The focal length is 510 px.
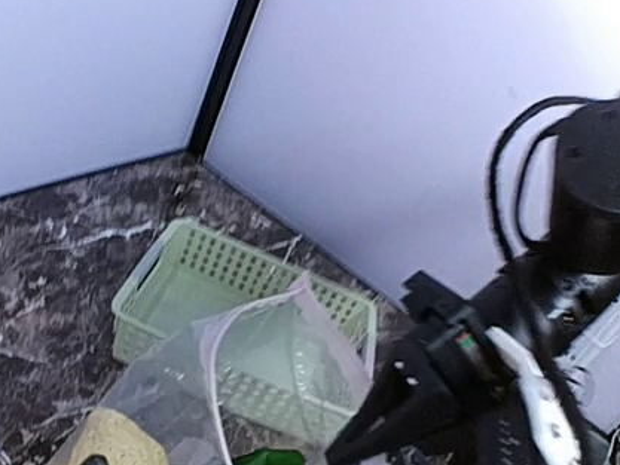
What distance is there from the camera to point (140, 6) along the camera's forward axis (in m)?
0.710

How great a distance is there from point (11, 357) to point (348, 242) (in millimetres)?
636

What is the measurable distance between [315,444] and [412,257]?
439mm

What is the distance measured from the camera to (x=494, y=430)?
0.609 feet

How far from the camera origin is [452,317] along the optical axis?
220 millimetres

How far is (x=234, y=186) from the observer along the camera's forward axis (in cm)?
95.8

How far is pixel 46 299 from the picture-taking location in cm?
55.9

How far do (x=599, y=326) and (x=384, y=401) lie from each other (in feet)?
1.168

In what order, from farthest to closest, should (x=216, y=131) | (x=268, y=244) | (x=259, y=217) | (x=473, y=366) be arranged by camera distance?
(x=216, y=131)
(x=259, y=217)
(x=268, y=244)
(x=473, y=366)

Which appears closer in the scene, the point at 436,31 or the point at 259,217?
the point at 436,31

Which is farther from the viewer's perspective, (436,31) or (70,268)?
(436,31)

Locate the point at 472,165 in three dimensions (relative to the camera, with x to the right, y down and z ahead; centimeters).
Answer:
(26.7, -10.6, 80.5)

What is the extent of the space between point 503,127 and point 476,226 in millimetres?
170

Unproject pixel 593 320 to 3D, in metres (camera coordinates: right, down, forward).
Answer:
(0.151, 0.047, 0.241)

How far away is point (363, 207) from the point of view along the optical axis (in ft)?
3.036

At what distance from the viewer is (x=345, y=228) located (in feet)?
3.130

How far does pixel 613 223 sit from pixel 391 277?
0.766 meters

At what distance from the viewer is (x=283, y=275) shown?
684 millimetres

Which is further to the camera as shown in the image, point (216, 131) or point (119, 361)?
point (216, 131)

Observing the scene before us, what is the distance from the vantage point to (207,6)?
0.839m

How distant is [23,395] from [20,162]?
391 millimetres

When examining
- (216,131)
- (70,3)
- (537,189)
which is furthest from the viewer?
(216,131)

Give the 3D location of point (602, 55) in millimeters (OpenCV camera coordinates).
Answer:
(446, -253, 650)
